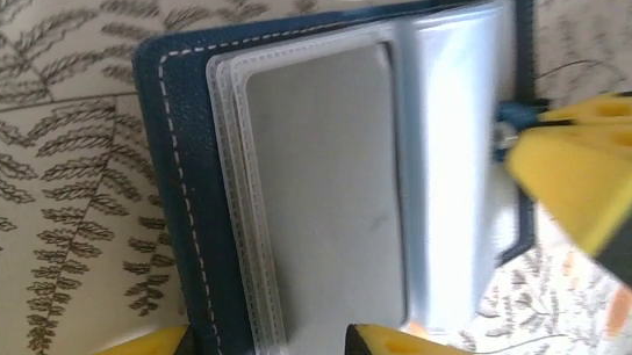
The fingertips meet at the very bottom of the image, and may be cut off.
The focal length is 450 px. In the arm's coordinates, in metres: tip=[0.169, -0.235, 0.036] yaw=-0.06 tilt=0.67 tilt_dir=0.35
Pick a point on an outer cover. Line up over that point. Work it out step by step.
Outer cover: at (170, 63)
Where the gripper would land: (264, 337)
Gap right in the picture ≈ -0.017 m
Gap up in the picture ≈ 0.056 m
Picture right, in the arm's axes = (cos(yaw), sin(yaw)) = (cos(-0.06), sin(-0.06)) = (0.998, -0.060)
Picture up, in the arm's axes = (-sin(yaw), cos(yaw)) = (0.060, 0.998)
Move = gap right · picture right + gap up · picture up = -0.017 · (0.998, -0.060) + 0.056 · (0.060, 0.998) = (-0.014, 0.057) m
New position = tip + move = (0.169, -0.235) + (-0.014, 0.057) = (0.155, -0.178) m
Distance to move = √((-0.014)² + 0.057²) = 0.059 m
Lined up to begin with (within 0.02 m)? 0.059 ≥ 0.02, so no
